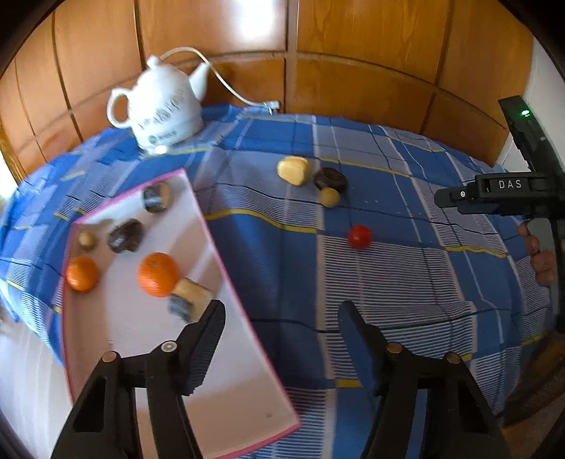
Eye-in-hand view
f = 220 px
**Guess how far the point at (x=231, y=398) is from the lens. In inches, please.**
About 5.1 inches.

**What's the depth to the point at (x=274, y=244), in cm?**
About 21.0 centimeters.

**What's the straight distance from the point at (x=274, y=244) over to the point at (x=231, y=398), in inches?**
About 5.6 inches.

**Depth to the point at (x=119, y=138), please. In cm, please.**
About 41.3 centimeters.

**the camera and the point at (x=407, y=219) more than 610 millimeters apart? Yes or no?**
No.

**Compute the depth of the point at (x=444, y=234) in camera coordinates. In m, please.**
About 0.244 meters.

